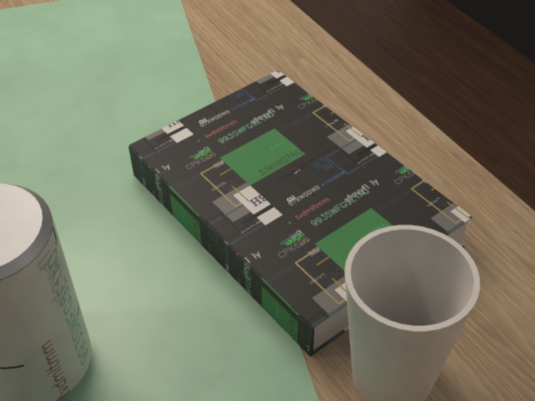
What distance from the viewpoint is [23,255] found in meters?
0.376

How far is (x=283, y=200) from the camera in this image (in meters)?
0.524

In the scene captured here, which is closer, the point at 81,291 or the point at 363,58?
the point at 81,291

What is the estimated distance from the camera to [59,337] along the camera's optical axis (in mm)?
425

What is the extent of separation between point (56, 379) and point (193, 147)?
191 millimetres

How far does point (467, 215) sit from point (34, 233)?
0.272 meters

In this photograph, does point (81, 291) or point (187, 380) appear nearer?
point (187, 380)

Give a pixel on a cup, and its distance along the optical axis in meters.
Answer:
(406, 294), 0.453 meters

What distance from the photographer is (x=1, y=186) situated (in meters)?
0.406

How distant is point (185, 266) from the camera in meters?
0.525

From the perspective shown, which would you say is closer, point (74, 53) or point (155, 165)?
point (155, 165)

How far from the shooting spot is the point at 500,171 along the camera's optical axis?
5.504ft

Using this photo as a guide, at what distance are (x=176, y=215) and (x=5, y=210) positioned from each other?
0.168m

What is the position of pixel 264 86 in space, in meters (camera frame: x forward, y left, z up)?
(0.605, 0.002, 0.086)

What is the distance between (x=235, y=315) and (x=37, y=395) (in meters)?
0.126

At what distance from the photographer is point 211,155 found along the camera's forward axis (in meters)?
0.554

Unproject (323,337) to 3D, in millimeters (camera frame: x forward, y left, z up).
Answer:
(477, -34, -81)

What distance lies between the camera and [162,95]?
2.119 ft
